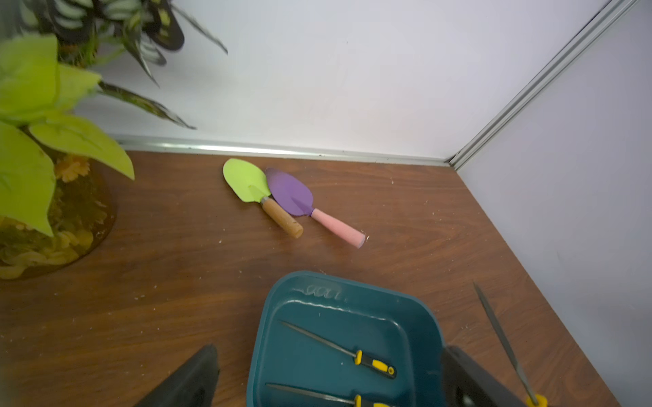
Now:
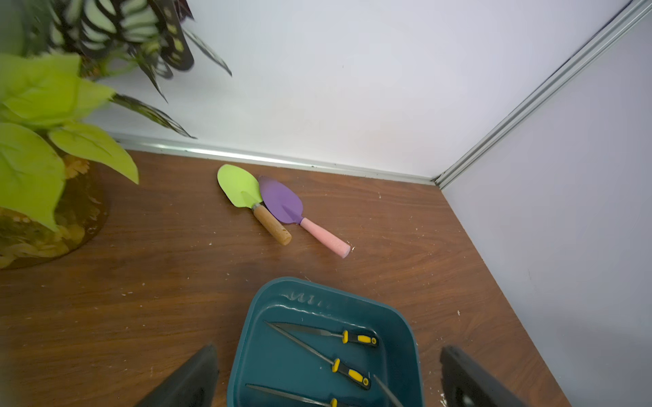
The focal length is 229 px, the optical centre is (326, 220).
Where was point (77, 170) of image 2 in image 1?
[77, 172]
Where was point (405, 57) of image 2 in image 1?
[414, 26]
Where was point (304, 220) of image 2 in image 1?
[315, 211]
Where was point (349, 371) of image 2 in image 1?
[373, 362]
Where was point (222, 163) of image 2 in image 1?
[227, 157]
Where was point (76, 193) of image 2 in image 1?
[79, 197]
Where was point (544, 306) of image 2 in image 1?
[576, 287]
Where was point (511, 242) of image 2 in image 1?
[537, 221]
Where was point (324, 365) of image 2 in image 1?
[346, 358]
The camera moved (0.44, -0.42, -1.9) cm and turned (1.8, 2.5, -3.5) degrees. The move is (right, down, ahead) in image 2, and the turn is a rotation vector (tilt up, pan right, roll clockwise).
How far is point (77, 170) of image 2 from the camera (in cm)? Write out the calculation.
Same point in image 1: (77, 172)
Lens distortion: small
Corrected for the turn = (77, 172) rotated by (-1.8, -2.5, 3.5) degrees = (59, 161)
Disparity in x = 59 - 77 = -18 px
Pixels from centre = 59 - 326 = -267 px
Depth = (focal length × move right - pixels from centre × move ahead) / disparity = (229 × 0.44 - (-267) × (-1.9)) / (-18) = (100.76 - 507.3) / (-18) = -406.54 / (-18) = 22.6 cm
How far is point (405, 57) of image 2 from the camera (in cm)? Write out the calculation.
Same point in image 1: (414, 26)
Lens distortion: small, but non-square pixels can throw off triangulation
Depth ≈ 41.1 cm
